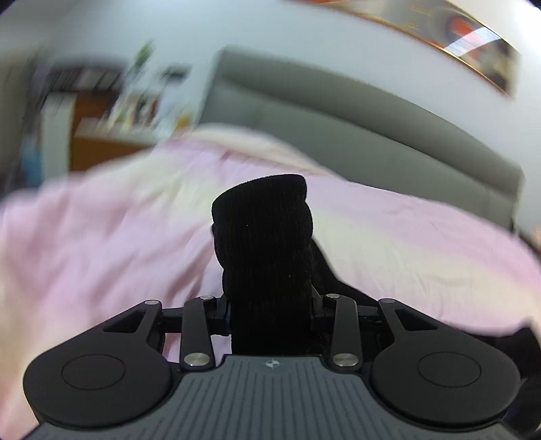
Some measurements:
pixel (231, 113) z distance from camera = 116 cm.
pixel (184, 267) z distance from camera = 33 cm.
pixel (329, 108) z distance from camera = 108 cm.
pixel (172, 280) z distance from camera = 30 cm.
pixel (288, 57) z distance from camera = 115 cm.
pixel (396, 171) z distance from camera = 104 cm.
